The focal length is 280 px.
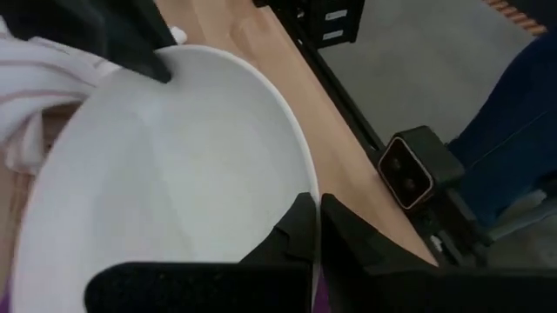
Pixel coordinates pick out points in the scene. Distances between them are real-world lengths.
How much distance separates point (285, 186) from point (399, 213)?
0.442ft

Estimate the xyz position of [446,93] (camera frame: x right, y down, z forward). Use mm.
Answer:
(727, -288, 1223)

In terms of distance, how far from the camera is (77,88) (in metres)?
0.227

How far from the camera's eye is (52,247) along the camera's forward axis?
0.151 metres

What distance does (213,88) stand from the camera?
0.462 feet

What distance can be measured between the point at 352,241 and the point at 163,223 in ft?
0.399

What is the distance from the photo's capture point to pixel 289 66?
1.037ft

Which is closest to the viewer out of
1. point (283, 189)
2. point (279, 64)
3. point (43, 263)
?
point (283, 189)

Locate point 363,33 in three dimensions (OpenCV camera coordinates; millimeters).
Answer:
(438, -668, 1486)

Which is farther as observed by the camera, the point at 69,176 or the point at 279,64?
the point at 279,64

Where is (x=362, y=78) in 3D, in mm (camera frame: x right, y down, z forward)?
(377, -372, 1296)

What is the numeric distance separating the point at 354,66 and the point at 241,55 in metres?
1.139

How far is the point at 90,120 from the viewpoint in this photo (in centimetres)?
16.0

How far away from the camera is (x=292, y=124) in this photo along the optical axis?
0.110m

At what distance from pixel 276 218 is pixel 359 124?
178 mm

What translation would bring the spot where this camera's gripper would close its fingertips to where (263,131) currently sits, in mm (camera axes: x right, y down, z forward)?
(-18, -32, 19)

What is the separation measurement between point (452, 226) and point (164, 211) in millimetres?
182

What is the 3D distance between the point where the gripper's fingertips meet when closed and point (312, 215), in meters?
0.023

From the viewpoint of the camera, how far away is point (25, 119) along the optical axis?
0.209 metres

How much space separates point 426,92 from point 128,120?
1325 millimetres

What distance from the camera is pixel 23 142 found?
215 mm

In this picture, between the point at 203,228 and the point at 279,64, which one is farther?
the point at 279,64

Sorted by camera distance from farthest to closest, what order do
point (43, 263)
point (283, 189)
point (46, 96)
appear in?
point (46, 96)
point (43, 263)
point (283, 189)

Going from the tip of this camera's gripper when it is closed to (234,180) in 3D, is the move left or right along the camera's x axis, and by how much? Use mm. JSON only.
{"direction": "left", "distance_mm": 33}

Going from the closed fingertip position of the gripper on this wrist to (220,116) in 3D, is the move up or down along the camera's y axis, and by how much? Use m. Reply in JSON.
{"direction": "up", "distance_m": 0.040}

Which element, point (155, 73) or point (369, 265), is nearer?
point (369, 265)

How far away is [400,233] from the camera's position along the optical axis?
0.208 meters
